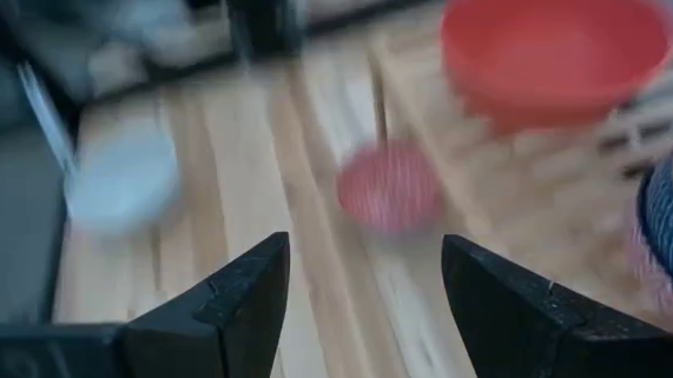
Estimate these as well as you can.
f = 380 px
**Question:** Determine the additional camera distance of the spot at pixel column 334, row 221 over the spot at pixel column 388, row 78. [mm] Just the number.
**Answer:** 116

**Question:** Determine the additional camera distance of the spot at pixel column 317, row 185 over the spot at pixel column 539, row 322. [mm] Just the number.
**Answer:** 463

**Question:** Determine the additional camera distance of the spot at pixel column 208, row 97 over the spot at pixel column 628, row 108. [mm] Just the number.
**Answer:** 356

**Question:** Depth estimate for the spot at pixel column 384, row 111, please. [mm] Just the number.
**Answer:** 476

